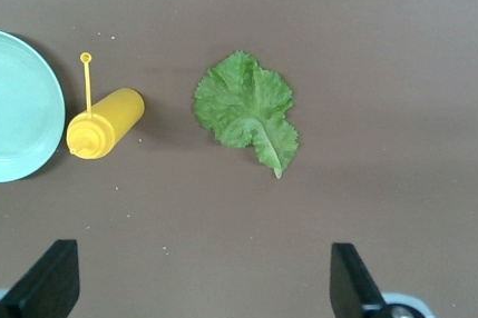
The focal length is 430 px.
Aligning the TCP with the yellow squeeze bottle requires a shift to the left.
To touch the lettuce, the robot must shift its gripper 21 millimeters to the right, 11 millimeters up and 387 millimeters forward.
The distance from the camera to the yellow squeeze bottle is 412 millimeters.
